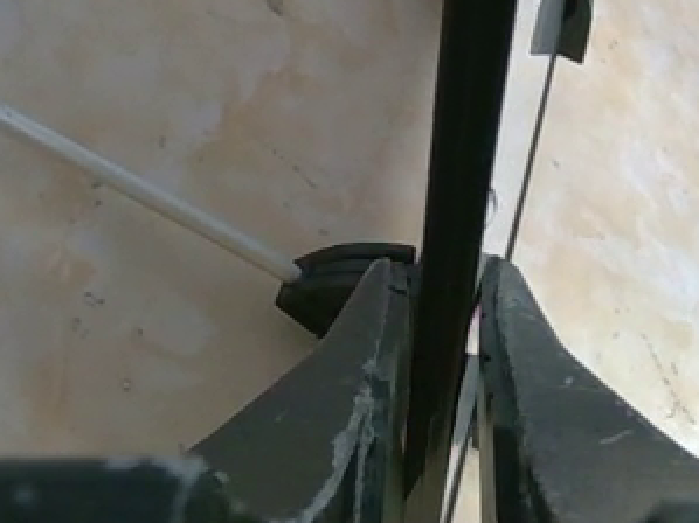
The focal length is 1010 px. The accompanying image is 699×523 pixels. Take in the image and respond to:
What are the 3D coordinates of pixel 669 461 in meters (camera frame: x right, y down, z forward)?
(0.027, 0.017, 0.085)

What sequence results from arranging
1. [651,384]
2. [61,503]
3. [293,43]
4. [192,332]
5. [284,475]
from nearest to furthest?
[61,503] < [284,475] < [192,332] < [293,43] < [651,384]

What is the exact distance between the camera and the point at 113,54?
249 mm

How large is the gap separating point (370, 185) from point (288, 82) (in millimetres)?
36

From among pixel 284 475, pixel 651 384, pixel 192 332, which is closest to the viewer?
pixel 284 475

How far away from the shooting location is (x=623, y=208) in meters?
0.348

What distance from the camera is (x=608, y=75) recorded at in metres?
0.383

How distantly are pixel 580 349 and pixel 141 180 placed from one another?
143 mm

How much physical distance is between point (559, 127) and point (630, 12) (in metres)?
0.101

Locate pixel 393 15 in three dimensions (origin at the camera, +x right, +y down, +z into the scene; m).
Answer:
(0.015, -0.079, 0.319)

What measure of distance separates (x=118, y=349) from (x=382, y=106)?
0.117 m

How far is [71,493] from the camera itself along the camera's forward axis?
0.037 meters

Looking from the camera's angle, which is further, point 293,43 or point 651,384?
point 651,384

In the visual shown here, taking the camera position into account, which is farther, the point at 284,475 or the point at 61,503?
the point at 284,475

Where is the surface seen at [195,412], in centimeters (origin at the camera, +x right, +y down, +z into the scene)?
(-3.2, 3.1, 22.2)

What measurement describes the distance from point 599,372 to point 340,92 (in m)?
0.114

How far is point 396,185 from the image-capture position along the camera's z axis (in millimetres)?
287

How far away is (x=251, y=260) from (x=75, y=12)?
7.4 cm

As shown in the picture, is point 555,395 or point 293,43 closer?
point 555,395

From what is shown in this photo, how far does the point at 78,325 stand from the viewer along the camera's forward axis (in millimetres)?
215

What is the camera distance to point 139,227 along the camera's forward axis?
0.764 ft

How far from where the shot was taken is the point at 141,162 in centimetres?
24.1

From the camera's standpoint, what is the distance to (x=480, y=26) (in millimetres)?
83
